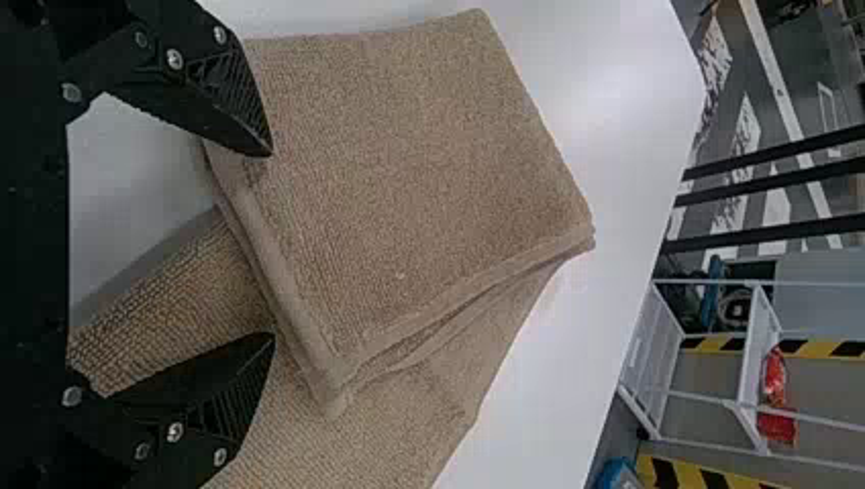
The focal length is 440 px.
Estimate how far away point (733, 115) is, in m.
3.378
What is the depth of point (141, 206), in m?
0.172
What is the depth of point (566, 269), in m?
0.343
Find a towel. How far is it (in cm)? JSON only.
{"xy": [409, 206], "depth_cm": 23.2}
